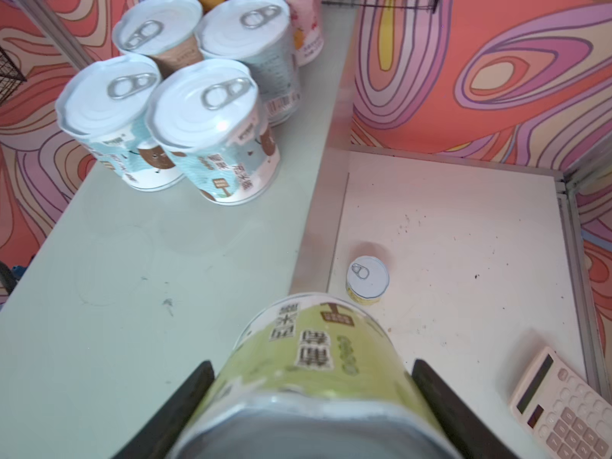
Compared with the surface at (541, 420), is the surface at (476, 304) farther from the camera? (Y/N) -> Y.
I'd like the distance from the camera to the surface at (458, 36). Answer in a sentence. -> The surface at (458, 36) sits about 432 millimeters away.
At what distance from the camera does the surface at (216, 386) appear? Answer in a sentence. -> That's 70 millimeters.
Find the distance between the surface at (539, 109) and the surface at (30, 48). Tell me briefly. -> roughly 1083 millimeters
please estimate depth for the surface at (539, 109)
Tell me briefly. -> 492 millimeters from the camera.
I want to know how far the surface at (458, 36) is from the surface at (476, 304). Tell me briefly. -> Somewhere around 445 millimeters.
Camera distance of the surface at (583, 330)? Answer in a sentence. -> The camera is 449 millimeters from the surface at (583, 330).
